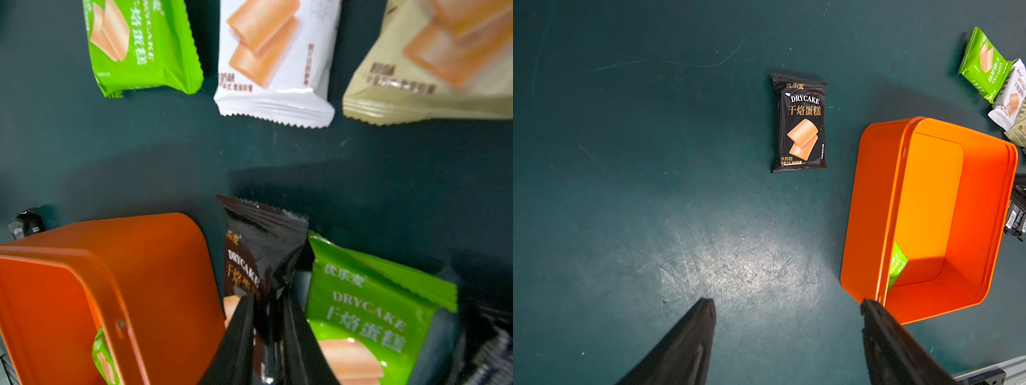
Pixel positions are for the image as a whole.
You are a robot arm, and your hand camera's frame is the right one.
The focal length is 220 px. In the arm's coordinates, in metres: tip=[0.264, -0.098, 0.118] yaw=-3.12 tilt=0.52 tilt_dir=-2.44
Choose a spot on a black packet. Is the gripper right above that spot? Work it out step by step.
Black packet: pixel (800, 125)
Spot straight below the gripper: (739, 234)
Gap right in the picture: about 0.050 m
Gap up in the picture: about 0.087 m
Picture right, in the arm's axes = (cos(yaw), sin(yaw)) = (cos(-3.12), sin(-3.12)) = (-1.000, -0.022)
Picture up, in the arm's axes = (-sin(yaw), cos(yaw)) = (0.022, -1.000)
Move = gap right * picture right + gap up * picture up = 0.050 * (-1.000, -0.022) + 0.087 * (0.022, -1.000) = (-0.048, -0.088) m
Goal = tip + move = (0.264, -0.098) + (-0.048, -0.088) = (0.216, -0.186) m
Distance to move = sqrt((-0.048)^2 + (-0.088)^2) = 0.100 m
Lined up (within 0.02 m)? 0.100 >= 0.02, so no
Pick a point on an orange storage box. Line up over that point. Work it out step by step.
Orange storage box: pixel (929, 203)
Spot straight below the gripper: (739, 234)
Gap right in the picture: about 0.243 m
Gap up in the picture: about 0.007 m
Picture right, in the arm's axes = (cos(yaw), sin(yaw)) = (cos(-3.12), sin(-3.12)) = (-1.000, -0.022)
Picture up, in the arm's axes = (-sin(yaw), cos(yaw)) = (0.022, -1.000)
Move = gap right * picture right + gap up * picture up = 0.243 * (-1.000, -0.022) + 0.007 * (0.022, -1.000) = (-0.243, -0.012) m
Goal = tip + move = (0.264, -0.098) + (-0.243, -0.012) = (0.021, -0.110) m
Distance to move = sqrt((-0.243)^2 + (-0.012)^2) = 0.243 m
Lined up before moving (within 0.02 m)? 0.243 >= 0.02, so no
